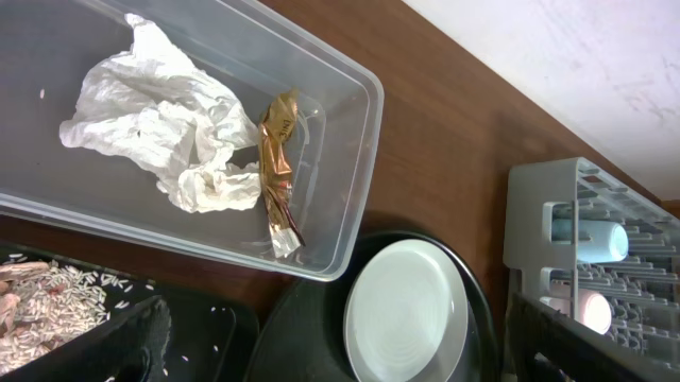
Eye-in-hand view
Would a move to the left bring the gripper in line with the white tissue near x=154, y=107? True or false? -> true
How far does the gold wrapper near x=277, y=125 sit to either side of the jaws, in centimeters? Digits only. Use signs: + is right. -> -6.0
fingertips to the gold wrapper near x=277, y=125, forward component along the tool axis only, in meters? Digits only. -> 0.252
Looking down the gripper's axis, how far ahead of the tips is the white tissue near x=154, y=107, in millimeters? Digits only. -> 193
